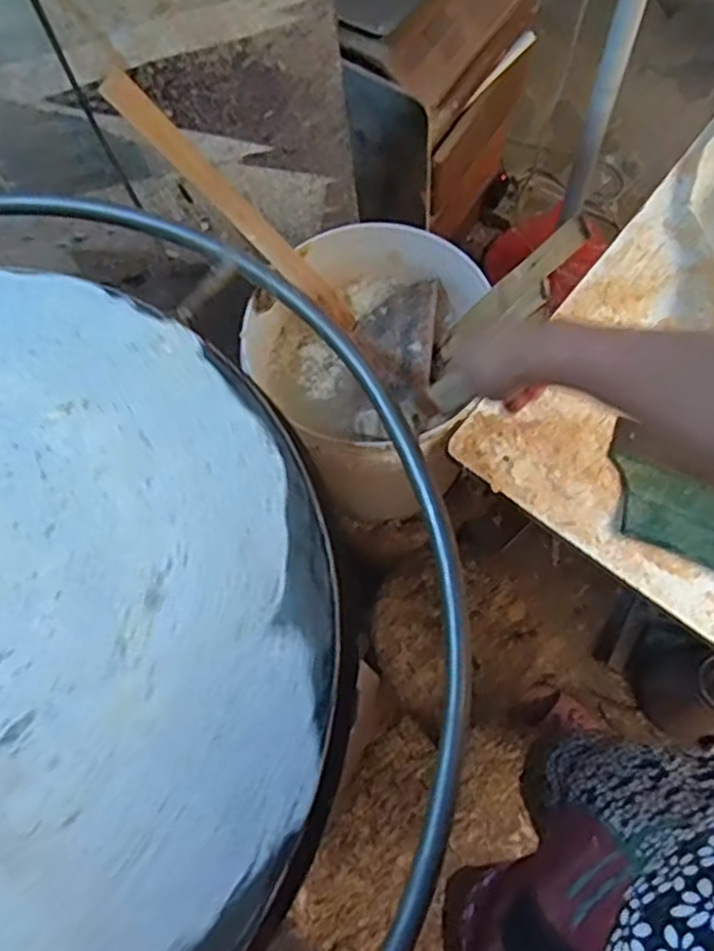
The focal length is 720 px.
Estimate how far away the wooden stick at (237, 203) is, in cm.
78.0
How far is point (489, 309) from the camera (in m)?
0.753
